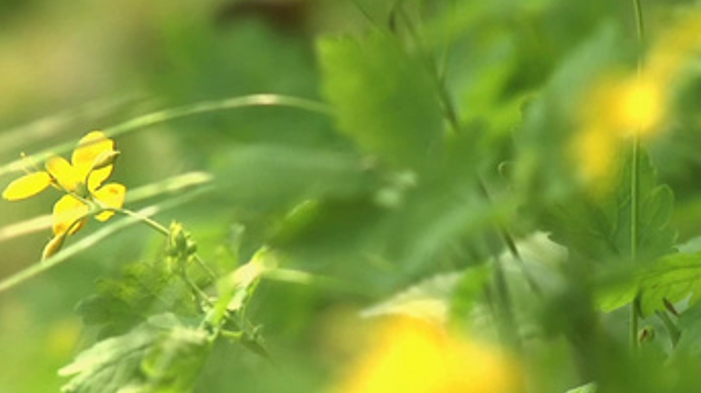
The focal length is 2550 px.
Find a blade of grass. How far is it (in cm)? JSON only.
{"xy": [150, 123], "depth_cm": 51.7}
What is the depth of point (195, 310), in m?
0.42
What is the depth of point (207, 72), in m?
0.61
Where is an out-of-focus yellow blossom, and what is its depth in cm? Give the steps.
Pixel: (426, 385)
Opposite edges: (342, 385), (518, 383)
Span in pixels = √((518 - 342)² + (385 - 383)²) = 176 px
True span ≈ 2.6 cm
Depth = focal length · true span / span in pixels = 2550 · 2.6 / 176 = 37.7 cm
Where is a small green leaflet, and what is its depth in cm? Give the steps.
Pixel: (139, 369)
Opposite edges: (64, 391), (209, 351)
Span in pixels = √((209 - 64)² + (391 - 351)²) = 150 px
True span ≈ 2.4 cm
Depth = focal length · true span / span in pixels = 2550 · 2.4 / 150 = 40.8 cm
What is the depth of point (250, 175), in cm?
48.8
